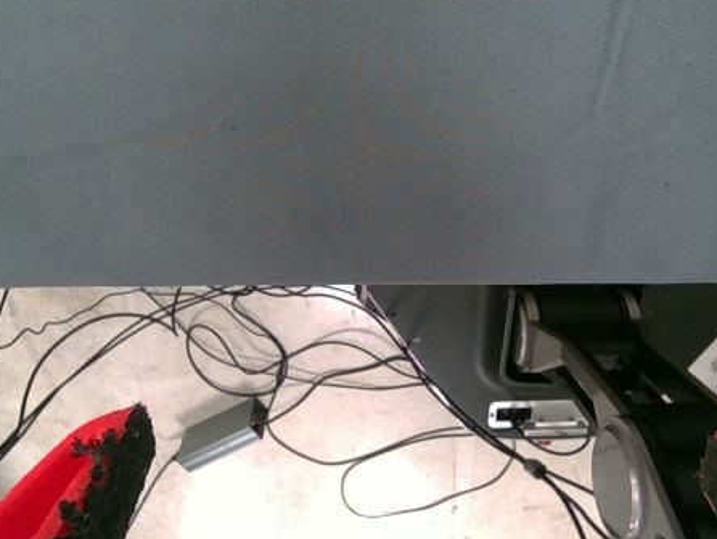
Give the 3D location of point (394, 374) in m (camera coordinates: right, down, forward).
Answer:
(0.084, 0.241, 1.435)

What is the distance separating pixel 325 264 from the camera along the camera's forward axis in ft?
0.818

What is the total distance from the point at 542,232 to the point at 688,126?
0.063 m

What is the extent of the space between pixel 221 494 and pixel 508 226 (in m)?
1.592

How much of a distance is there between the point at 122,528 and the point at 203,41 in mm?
165

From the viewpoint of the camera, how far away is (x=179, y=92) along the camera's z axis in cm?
21.5

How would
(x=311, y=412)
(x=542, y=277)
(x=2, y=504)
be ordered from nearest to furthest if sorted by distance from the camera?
(x=2, y=504)
(x=542, y=277)
(x=311, y=412)

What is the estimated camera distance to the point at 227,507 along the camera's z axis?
167.3cm

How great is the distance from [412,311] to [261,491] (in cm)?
93.2

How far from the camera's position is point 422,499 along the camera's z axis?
1.650 metres

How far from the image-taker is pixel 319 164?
22.8cm

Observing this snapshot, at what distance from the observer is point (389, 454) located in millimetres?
1567

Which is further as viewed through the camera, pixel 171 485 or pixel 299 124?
pixel 171 485

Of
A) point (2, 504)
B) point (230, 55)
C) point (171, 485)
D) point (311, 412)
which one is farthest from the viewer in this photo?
point (171, 485)

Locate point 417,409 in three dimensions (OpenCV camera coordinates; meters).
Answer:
(0.141, 0.336, 1.490)

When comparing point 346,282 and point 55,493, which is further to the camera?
point 346,282

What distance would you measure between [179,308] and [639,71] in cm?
124.5

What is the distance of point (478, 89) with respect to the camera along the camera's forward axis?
8.46 inches

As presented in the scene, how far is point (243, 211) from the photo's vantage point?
0.238 metres

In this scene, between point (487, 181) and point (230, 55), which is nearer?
point (230, 55)

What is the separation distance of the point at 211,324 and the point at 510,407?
2.219ft

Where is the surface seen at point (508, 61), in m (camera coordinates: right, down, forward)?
(0.050, -0.069, 0.210)

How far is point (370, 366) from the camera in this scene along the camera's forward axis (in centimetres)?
142.6
